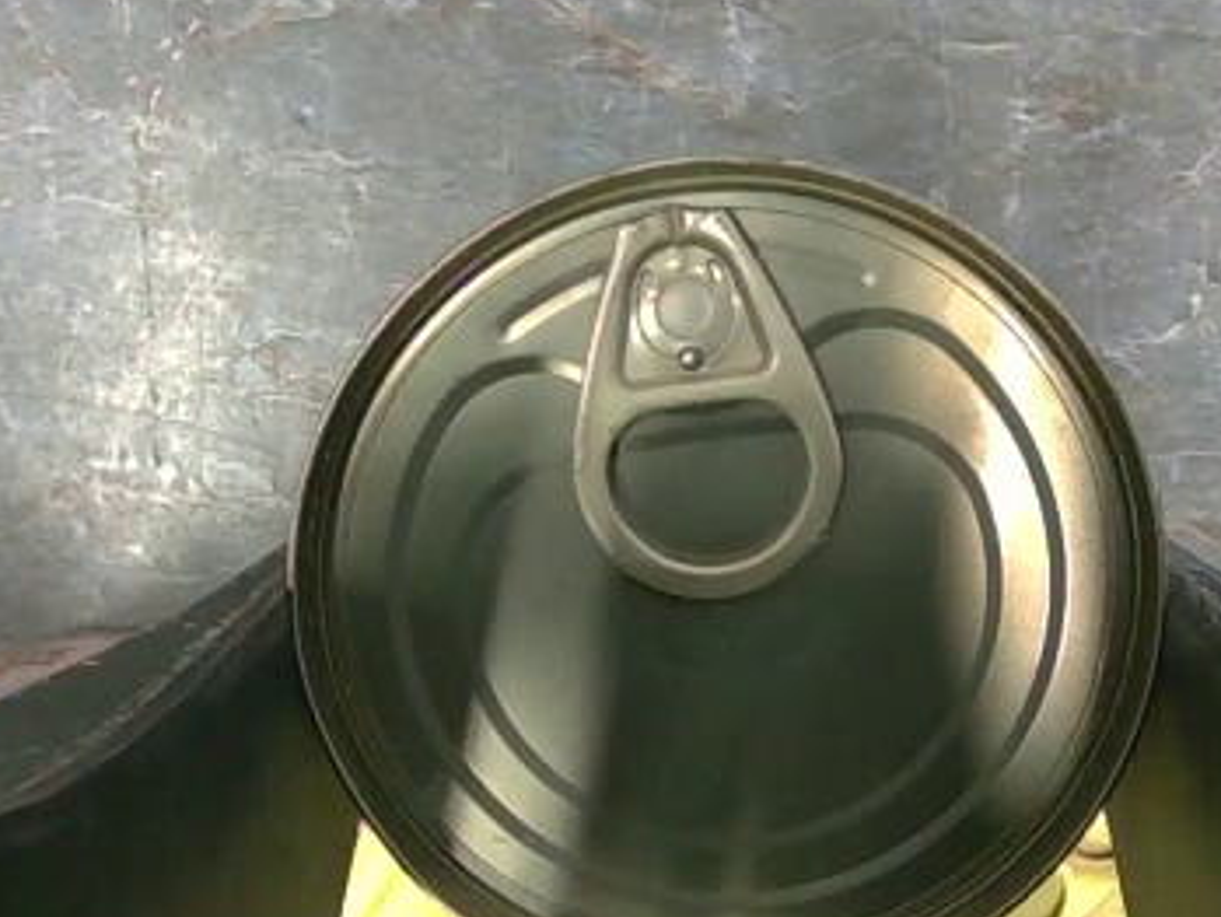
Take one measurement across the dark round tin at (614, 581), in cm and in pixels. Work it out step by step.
Actual size ≈ 7.0 cm
Opposite edges: (292, 581), (1159, 581)
Size in pixels = 1159 − 292 = 867 px
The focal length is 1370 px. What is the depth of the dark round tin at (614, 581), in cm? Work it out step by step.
Distance from the camera = focal length × actual size ÷ size in pixels = 1370 × 7.0 ÷ 867 = 11.1 cm
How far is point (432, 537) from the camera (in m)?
0.11
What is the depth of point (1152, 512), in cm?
11.0
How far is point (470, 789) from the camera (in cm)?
11.0
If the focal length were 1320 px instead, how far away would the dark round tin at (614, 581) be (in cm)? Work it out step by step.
Distance from the camera = focal length × actual size ÷ size in pixels = 1320 × 7.0 ÷ 867 = 10.7 cm
